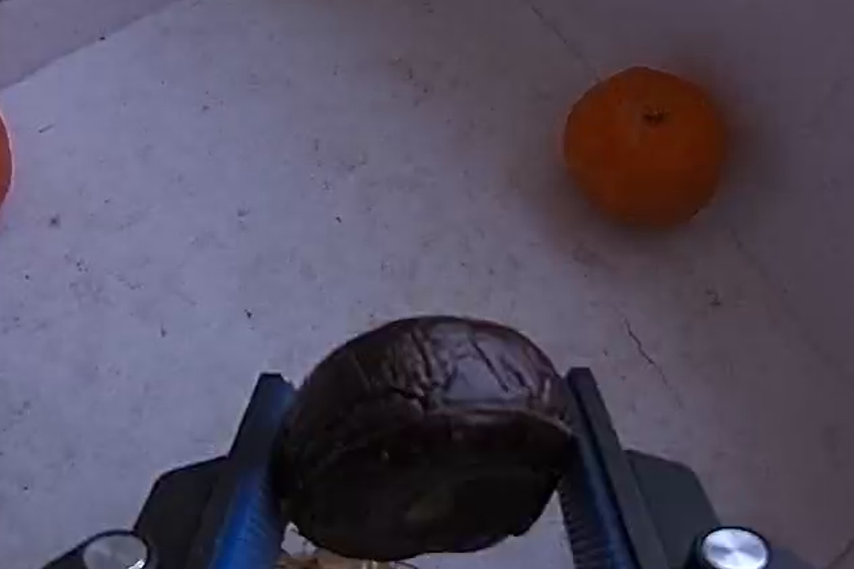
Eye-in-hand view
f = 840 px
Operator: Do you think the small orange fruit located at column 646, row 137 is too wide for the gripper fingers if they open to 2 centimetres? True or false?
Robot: True
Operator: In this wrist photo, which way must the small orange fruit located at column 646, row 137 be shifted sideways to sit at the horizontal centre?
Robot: Left
